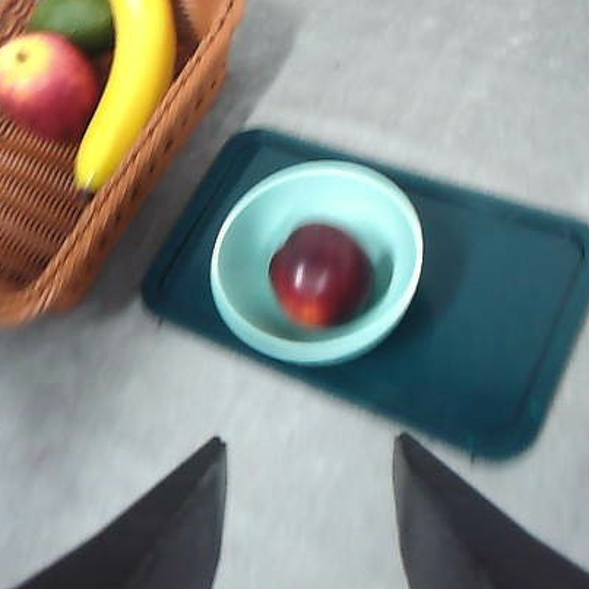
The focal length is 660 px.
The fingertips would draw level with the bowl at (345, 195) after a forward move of 29cm.
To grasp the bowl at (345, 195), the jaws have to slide right.
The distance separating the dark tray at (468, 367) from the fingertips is 28cm.
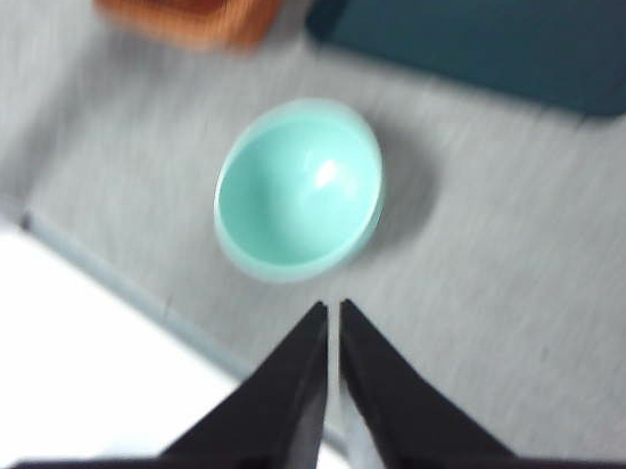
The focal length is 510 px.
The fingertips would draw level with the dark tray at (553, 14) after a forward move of 28cm.
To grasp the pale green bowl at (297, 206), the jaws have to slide left.
